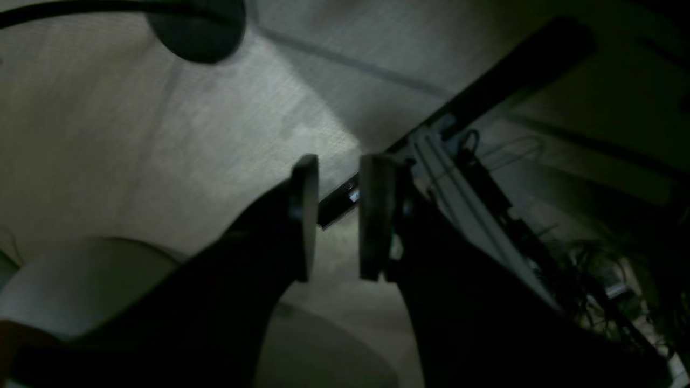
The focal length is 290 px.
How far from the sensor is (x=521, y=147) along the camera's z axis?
22.5 centimetres

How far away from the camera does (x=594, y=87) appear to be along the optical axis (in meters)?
0.203

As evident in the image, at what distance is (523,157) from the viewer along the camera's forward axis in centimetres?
22.8

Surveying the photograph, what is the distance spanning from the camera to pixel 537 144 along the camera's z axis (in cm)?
22.3

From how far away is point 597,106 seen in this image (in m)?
0.209

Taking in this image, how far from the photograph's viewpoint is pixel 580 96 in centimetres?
20.7

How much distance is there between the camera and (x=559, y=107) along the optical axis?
0.211m
